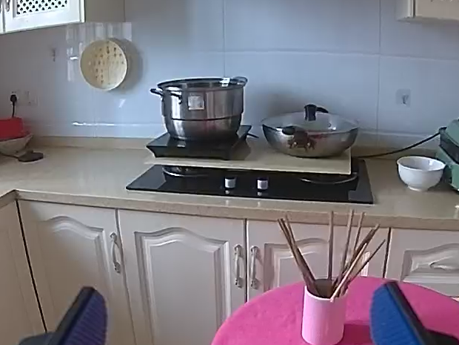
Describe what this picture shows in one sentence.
A kitchen with white cabinets and a beige counter holding cookware over a black cooktop, with a pink-topped table in front holding a cup of thin sticks.
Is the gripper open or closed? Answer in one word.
Open
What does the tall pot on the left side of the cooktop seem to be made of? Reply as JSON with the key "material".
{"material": "metal"}
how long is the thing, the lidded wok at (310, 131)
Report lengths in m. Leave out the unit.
0.30
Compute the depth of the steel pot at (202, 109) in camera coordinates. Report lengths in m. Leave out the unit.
1.40
